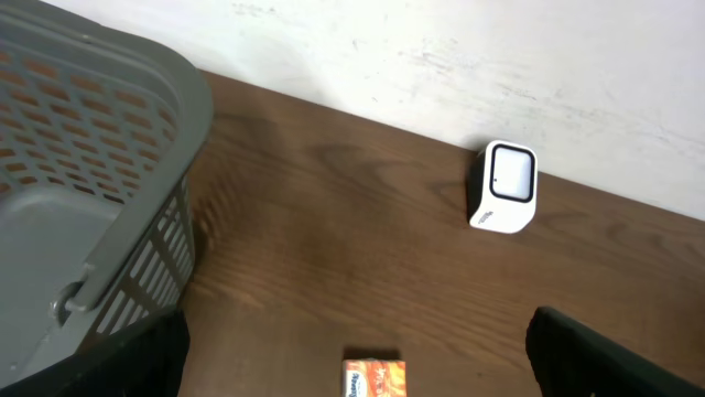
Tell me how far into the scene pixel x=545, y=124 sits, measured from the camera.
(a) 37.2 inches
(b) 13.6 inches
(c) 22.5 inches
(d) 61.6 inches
c
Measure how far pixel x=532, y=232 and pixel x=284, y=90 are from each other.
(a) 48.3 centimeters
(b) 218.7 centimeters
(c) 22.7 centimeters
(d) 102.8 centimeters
a
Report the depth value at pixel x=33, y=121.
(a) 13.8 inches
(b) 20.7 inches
a
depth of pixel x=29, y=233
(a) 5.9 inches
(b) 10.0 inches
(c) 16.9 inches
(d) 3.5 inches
c
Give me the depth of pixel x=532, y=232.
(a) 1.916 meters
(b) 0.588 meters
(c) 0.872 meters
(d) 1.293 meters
b
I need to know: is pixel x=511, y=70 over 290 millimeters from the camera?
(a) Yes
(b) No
a
